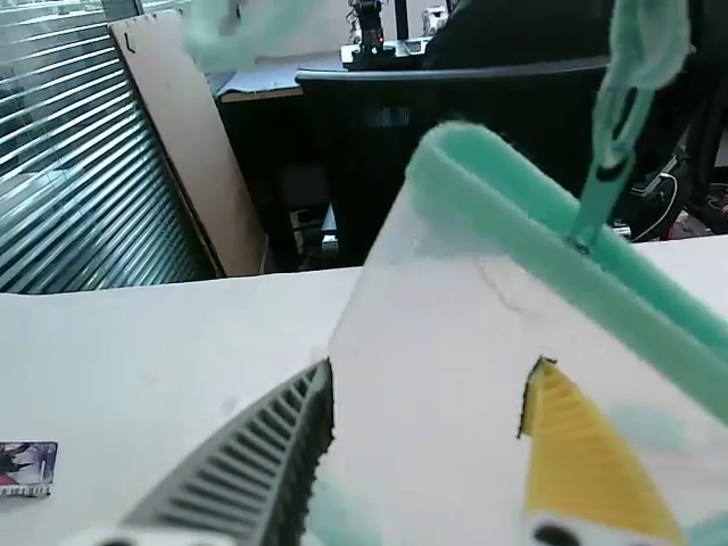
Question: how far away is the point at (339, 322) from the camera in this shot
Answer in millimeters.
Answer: Approximately 491 mm.

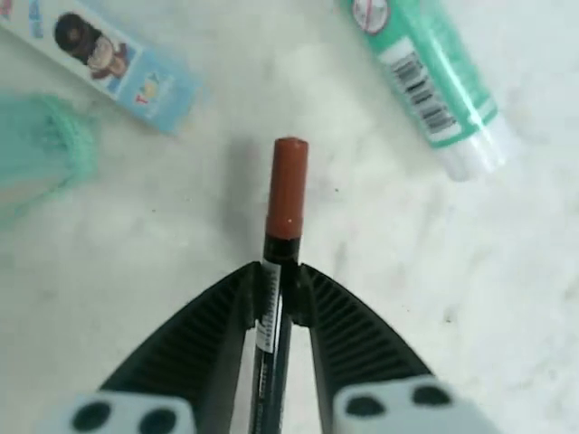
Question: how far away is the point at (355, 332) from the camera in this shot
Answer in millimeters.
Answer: Approximately 99 mm.

